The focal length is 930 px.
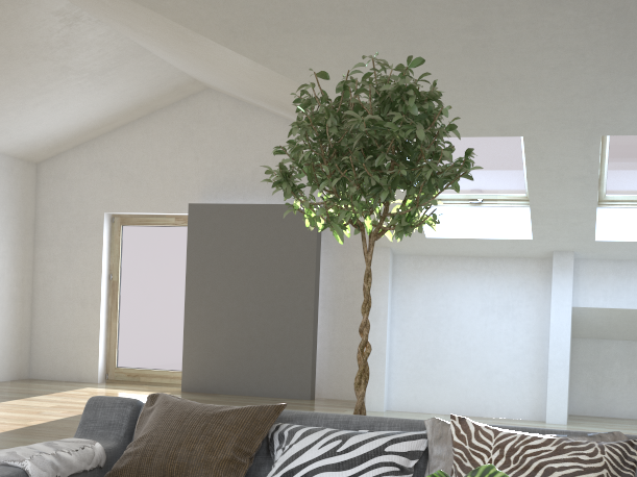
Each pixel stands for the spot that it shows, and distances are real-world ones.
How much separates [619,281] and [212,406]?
272 inches

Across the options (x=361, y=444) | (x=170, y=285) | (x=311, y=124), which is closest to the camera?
(x=361, y=444)

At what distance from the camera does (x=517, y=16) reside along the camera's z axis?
6181 mm

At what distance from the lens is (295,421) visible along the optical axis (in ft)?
10.3

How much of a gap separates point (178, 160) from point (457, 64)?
551 cm

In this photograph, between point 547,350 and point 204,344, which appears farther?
point 204,344

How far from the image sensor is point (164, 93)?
36.7ft

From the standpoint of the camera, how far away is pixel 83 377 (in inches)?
459

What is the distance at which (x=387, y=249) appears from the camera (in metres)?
9.66

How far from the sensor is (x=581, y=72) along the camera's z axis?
21.7 ft

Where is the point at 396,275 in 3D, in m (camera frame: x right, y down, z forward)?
(0.83, 0.39, 9.78)

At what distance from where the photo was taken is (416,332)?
9.67 m

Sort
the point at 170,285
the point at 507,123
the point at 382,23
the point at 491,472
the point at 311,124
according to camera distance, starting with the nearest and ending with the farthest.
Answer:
the point at 491,472 → the point at 311,124 → the point at 382,23 → the point at 507,123 → the point at 170,285

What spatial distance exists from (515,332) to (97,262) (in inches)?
212

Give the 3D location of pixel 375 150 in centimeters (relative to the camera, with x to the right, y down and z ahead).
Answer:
(21, -31, 336)

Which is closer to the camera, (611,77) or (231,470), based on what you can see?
(231,470)

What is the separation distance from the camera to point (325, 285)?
35.6 feet

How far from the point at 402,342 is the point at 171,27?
419 centimetres

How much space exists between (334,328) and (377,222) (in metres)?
7.14

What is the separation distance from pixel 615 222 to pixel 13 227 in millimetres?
7154

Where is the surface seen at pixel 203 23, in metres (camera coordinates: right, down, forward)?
(-0.81, -1.52, 6.74)

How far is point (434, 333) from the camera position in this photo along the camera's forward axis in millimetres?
9615

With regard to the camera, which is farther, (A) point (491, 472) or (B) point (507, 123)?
(B) point (507, 123)
